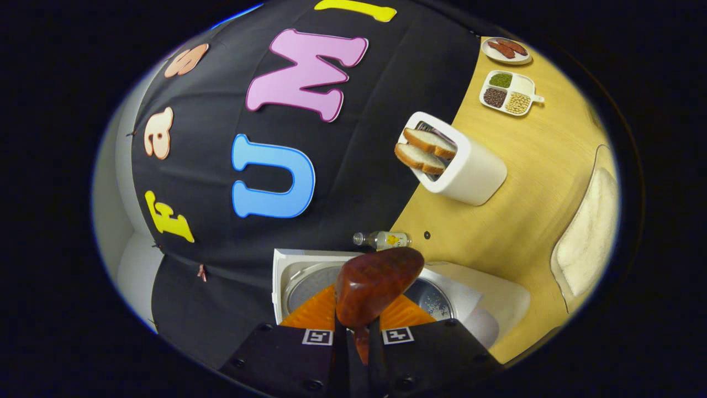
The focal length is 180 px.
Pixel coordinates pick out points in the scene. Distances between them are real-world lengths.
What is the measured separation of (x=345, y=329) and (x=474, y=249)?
38.2 cm

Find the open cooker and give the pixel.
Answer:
(486, 304)

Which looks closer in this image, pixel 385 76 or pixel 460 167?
pixel 460 167

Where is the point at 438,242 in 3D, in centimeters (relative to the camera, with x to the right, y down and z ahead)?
(23.7, 12.3, 45.1)

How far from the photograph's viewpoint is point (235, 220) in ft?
1.845

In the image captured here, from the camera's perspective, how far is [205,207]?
1.661 feet

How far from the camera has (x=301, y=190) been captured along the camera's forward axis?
566 mm

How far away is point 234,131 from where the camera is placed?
407 mm

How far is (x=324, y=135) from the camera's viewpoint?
1.571ft

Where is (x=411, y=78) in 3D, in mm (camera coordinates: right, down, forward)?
(175, -434, 388)

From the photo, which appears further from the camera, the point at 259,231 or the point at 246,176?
the point at 259,231

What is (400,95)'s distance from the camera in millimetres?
426

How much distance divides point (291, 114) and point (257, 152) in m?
0.169

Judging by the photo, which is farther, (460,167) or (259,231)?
(259,231)

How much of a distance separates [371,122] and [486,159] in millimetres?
356

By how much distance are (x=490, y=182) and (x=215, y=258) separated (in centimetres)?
98.4

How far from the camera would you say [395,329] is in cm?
6.3

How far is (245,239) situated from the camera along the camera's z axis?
598 millimetres

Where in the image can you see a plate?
(505, 48)

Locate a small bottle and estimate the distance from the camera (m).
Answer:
[381,239], 0.508 m
